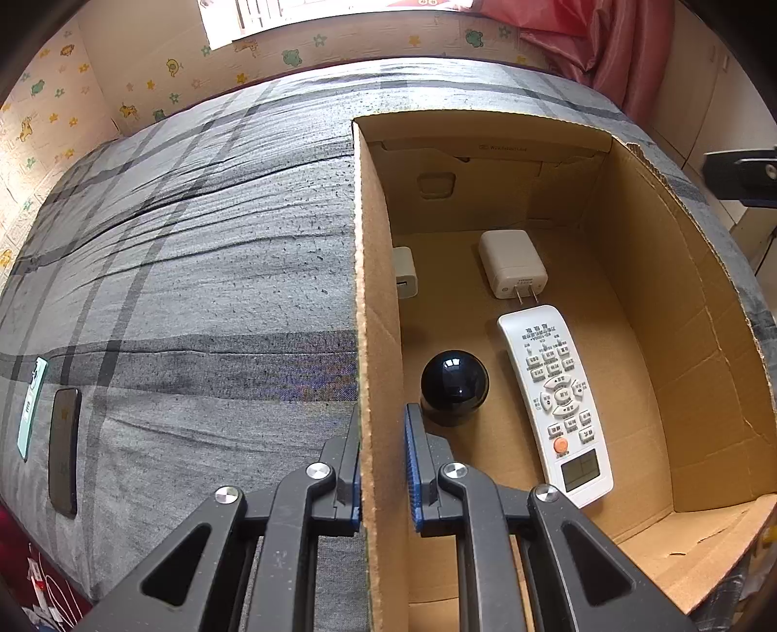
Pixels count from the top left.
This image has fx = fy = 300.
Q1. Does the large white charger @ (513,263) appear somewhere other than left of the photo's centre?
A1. Yes

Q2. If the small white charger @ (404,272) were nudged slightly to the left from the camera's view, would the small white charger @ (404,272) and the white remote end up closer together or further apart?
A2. Further apart

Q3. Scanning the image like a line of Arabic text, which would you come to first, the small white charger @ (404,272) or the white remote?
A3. The white remote

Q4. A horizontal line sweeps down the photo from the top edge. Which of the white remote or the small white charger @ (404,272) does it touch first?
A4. The small white charger

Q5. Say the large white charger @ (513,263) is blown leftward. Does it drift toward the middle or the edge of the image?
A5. The middle

